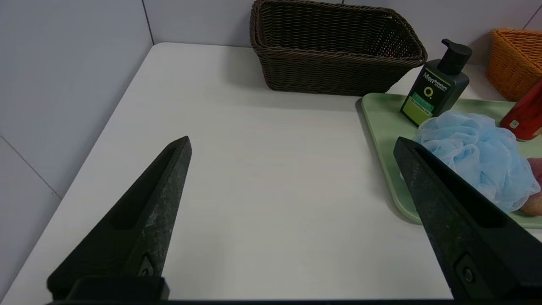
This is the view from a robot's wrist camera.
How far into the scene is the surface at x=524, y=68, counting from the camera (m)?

Its depth is about 0.506m.

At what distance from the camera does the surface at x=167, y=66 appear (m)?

That's 0.542m.

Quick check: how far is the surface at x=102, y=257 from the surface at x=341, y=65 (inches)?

Somewhere around 17.5in.

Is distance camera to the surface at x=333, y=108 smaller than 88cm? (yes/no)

Yes

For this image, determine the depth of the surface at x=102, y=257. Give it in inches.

Depth: 2.6in.

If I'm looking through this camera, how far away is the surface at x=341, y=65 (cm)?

About 44.6cm.

